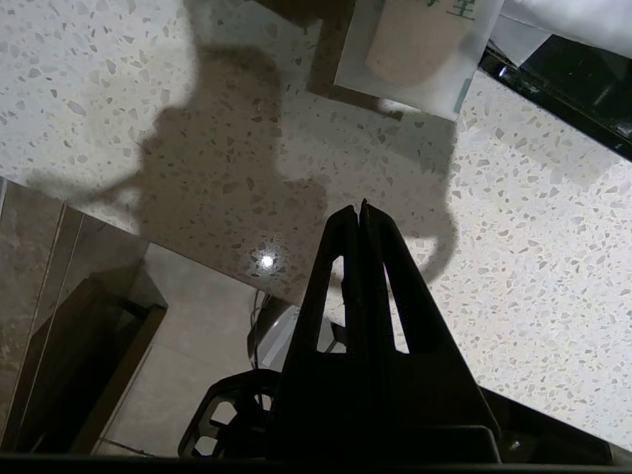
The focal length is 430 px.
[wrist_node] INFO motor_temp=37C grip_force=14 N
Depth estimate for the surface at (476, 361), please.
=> 8.8 inches
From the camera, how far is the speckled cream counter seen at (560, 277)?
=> 7.8 inches
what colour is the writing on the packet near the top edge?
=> The writing is green.
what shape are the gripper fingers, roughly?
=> tapered, narrowing to a point
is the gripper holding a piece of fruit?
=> no, it's not
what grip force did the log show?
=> 14 N
